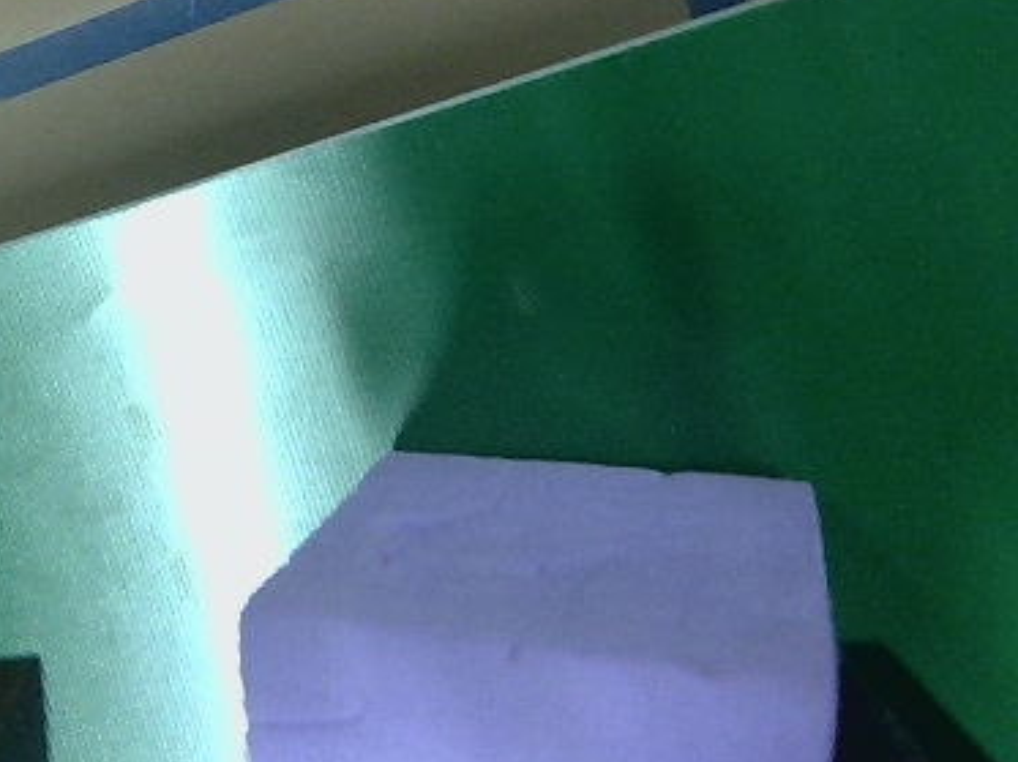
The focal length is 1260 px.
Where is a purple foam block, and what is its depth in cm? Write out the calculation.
Pixel: (549, 670)
Edges: (244, 665), (833, 665)
Size in pixels = 833 − 244 = 589 px
Actual size ≈ 6.2 cm
Distance = focal length × actual size ÷ size in pixels = 1260 × 6.2 ÷ 589 = 13.3 cm
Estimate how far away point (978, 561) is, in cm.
16.9
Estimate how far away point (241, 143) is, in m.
0.265
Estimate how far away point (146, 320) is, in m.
0.201
